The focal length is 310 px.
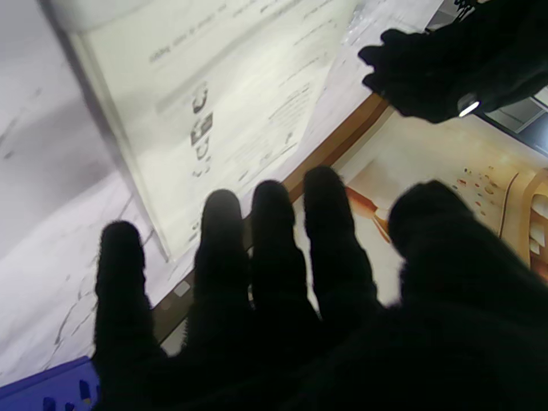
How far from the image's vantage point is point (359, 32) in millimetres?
300

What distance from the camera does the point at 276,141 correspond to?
327mm

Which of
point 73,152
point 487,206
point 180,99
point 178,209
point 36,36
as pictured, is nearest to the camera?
point 36,36

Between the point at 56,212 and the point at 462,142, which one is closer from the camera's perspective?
the point at 56,212

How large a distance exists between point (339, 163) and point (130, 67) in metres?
0.667

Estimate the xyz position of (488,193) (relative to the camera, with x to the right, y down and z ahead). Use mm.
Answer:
(478, -28, 755)

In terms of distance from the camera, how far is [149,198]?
182 millimetres

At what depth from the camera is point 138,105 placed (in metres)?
0.122

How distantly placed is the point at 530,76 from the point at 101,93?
0.293 metres

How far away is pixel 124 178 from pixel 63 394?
0.634 ft

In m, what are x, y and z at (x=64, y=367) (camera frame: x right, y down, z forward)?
(-0.179, 0.139, 0.245)

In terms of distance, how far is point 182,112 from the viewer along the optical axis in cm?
15.2

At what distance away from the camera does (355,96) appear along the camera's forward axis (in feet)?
1.700

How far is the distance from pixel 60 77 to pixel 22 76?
0.011 metres

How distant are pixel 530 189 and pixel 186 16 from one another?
912mm

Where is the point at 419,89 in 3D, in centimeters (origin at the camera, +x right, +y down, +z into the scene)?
(12.4, -10.0, 28.3)

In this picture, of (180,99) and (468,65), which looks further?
(468,65)

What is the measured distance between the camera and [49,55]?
0.080 meters

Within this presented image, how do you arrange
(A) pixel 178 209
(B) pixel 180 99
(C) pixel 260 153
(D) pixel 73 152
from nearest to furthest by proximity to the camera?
(D) pixel 73 152
(B) pixel 180 99
(A) pixel 178 209
(C) pixel 260 153

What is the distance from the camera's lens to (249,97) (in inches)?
7.95

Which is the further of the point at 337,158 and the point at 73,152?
the point at 337,158

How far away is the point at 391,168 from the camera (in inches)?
29.75

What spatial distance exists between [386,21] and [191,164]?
0.955 feet
